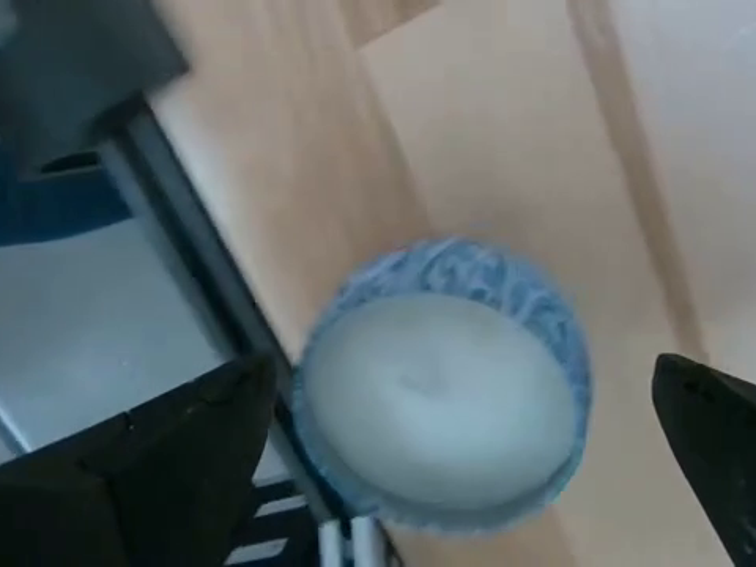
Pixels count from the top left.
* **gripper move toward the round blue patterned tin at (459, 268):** 0.4 cm to the left, 2.7 cm up, 0.9 cm back.
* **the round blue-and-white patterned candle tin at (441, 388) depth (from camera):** 9.5 cm.
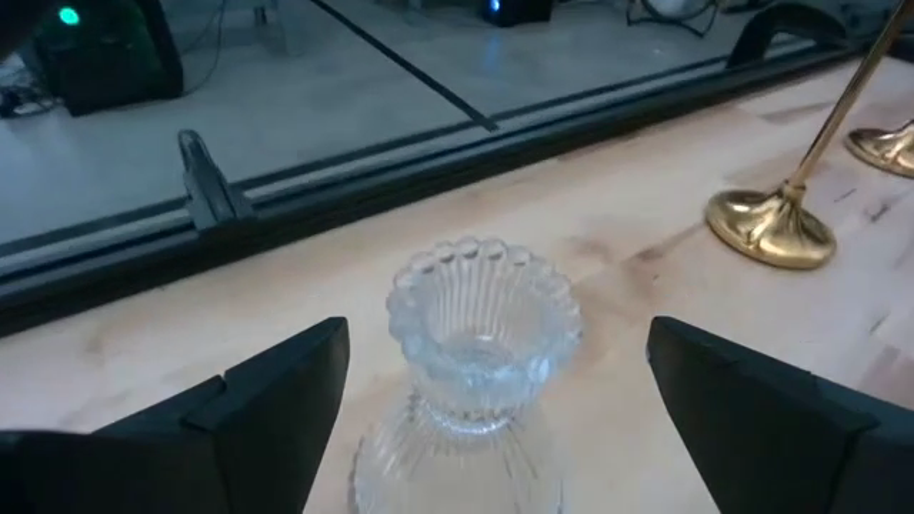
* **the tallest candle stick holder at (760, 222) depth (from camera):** 27.3 cm.
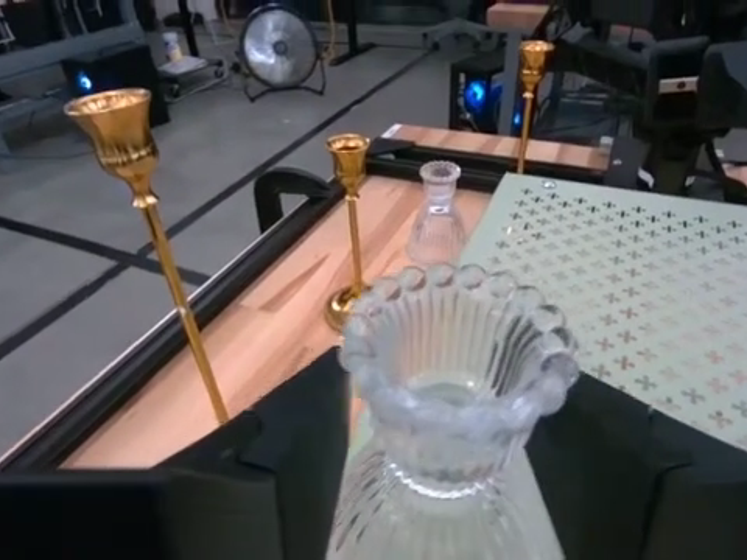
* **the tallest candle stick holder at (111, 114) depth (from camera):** 20.2 cm.
